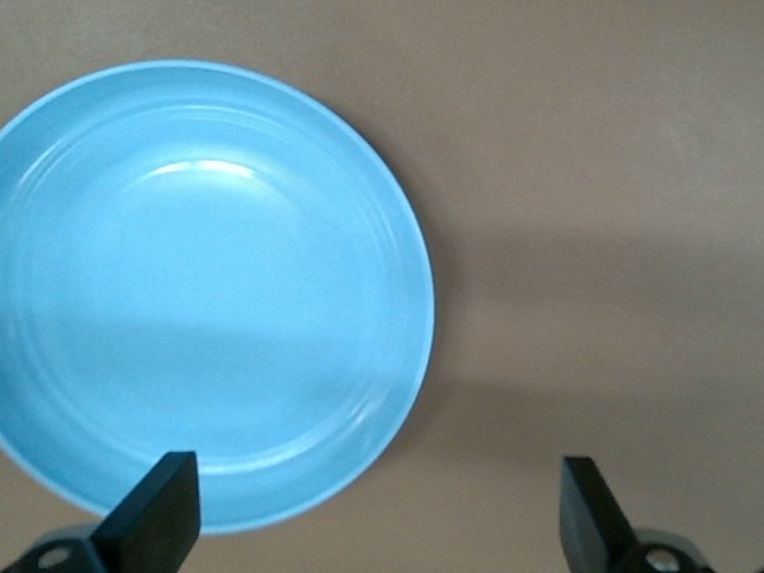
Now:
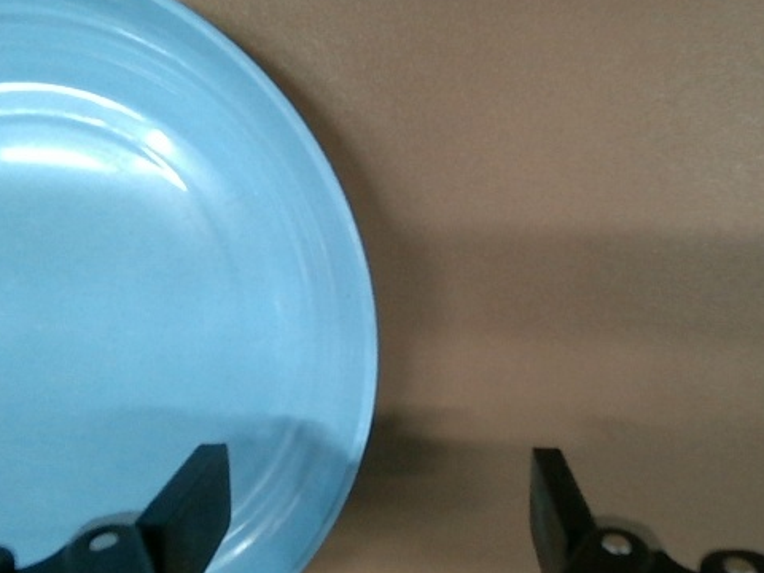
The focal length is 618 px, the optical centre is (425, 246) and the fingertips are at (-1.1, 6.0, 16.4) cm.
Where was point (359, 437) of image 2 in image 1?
[419, 375]
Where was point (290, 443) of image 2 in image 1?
[369, 376]
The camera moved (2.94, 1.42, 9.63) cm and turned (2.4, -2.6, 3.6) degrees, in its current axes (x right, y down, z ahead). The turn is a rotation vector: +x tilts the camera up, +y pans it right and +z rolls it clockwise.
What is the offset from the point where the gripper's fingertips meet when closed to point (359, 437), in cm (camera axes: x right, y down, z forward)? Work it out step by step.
Same point in image 1: (419, 375)
Lens distortion: small
Corrected for the turn = (419, 375) rotated by (-2.4, 2.6, -3.6) degrees = (456, 402)
Parallax in x = 456 - 359 = 97 px
Pixels from centre = 456 - 425 = 31 px
Depth = (focal length * move right - pixels from centre * move ahead) / parallax = (618 * 2.94 - 31 * 9.63) / 97 = (1816.92 - 298.53) / 97 = 1518.39 / 97 = 15.7 cm
Right of the camera = (x - centre x) * depth / focal length = (359 - 425) * 15.7 / 618 = -1.7 cm
Down from the camera = (y - centre y) * depth / focal length = (437 - 246) * 15.7 / 618 = 4.9 cm
Offset = (right, down, depth) - fingertips = (-1.7, 4.9, 15.7) - (-1.1, 6.0, 16.4) = (-0.6, -1.1, -0.7) cm
Is that point where the fingertips would close? maybe
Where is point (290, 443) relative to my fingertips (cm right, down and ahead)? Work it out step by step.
Same point in image 1: (369, 376)
Lens distortion: small
Corrected for the turn = (369, 376) rotated by (-2.4, 2.6, -3.6) degrees = (406, 405)
Parallax in x = 406 - 290 = 116 px
Pixels from centre = 406 - 425 = -19 px
Depth = (focal length * move right - pixels from centre * move ahead) / parallax = (618 * 2.94 - (-19) * 9.63) / 116 = (1816.92 - (-182.97)) / 116 = 1999.89 / 116 = 17.2 cm
Right of the camera = (x - centre x) * depth / focal length = (290 - 425) * 17.2 / 618 = -3.8 cm
Down from the camera = (y - centre y) * depth / focal length = (443 - 246) * 17.2 / 618 = 5.5 cm
Offset = (right, down, depth) - fingertips = (-3.8, 5.5, 17.2) - (-1.1, 6.0, 16.4) = (-2.7, -0.5, 0.8) cm
Is that point where the fingertips would close? maybe
